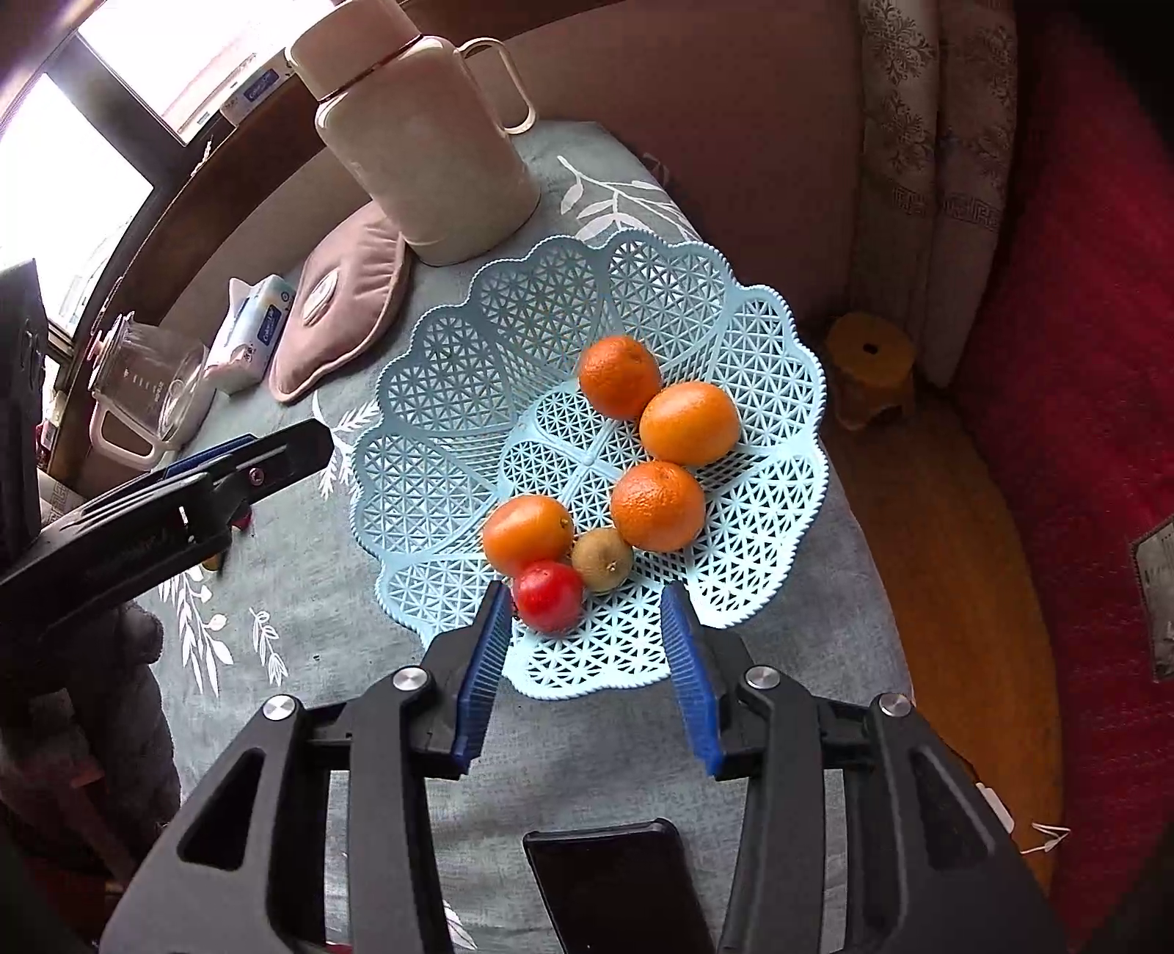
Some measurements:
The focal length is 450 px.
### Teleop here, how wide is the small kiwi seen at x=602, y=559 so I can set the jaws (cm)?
2.4 cm

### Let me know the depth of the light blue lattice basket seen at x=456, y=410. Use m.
0.246 m

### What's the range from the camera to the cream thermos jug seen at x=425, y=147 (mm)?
240 mm

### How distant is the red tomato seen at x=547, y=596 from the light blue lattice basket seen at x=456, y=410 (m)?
0.125 m

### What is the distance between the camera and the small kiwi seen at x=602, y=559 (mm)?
184 mm

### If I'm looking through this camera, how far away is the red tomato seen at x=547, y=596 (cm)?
17.4 cm

